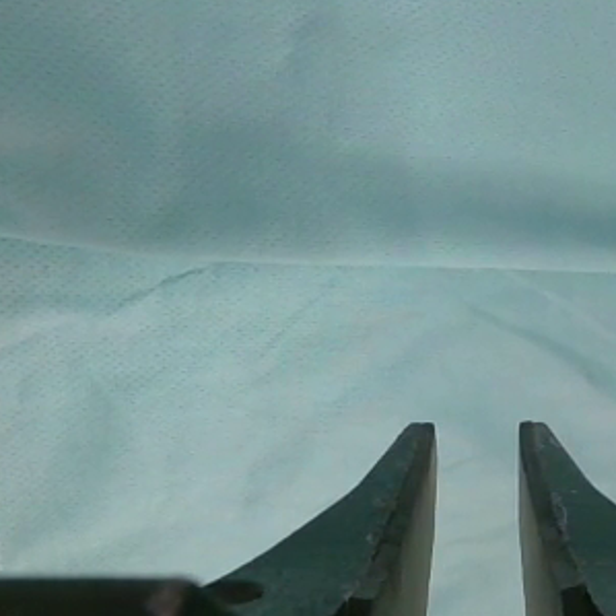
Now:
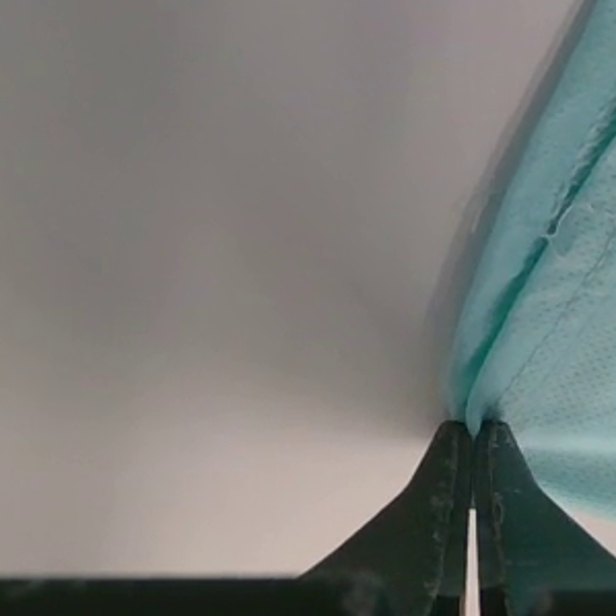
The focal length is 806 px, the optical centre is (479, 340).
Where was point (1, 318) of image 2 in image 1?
out of view
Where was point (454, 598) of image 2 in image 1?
on the gripper
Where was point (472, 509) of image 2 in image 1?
on the gripper
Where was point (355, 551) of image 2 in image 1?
on the gripper
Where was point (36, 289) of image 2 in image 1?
out of view
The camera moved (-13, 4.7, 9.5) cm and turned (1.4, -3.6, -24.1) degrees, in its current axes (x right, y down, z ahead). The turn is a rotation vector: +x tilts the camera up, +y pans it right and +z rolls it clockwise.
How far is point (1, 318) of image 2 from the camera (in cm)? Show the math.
In image 1: out of view, so can't triangulate
Depth: about 12.4 cm
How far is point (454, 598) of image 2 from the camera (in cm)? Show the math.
In image 1: it moves with the camera, so can't triangulate
Depth: about 7.2 cm
